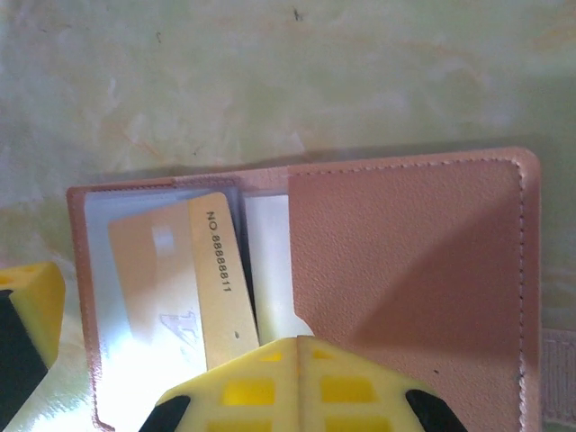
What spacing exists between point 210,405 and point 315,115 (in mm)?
76

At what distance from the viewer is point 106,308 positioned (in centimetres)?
13.9

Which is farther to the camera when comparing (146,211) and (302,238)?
(146,211)

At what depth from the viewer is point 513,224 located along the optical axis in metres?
0.079

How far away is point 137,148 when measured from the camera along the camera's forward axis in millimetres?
131

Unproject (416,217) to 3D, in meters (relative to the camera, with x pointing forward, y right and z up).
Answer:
(0.087, 0.031, 0.000)

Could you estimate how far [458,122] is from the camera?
8.4 cm

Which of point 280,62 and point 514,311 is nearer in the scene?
point 514,311

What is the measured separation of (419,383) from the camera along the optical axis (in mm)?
66

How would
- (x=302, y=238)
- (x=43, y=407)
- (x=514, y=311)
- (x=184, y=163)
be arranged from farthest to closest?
(x=43, y=407) → (x=184, y=163) → (x=302, y=238) → (x=514, y=311)

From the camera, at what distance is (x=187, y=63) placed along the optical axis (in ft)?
0.383

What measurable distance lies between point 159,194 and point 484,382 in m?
0.112

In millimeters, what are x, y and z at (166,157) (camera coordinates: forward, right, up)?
(125, -44, 21)

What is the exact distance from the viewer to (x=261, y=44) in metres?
0.104

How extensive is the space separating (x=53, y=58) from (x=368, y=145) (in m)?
0.141

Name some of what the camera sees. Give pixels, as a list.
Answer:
- clear pocket [109,361]

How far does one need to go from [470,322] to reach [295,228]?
0.167ft

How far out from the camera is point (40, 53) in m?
0.150
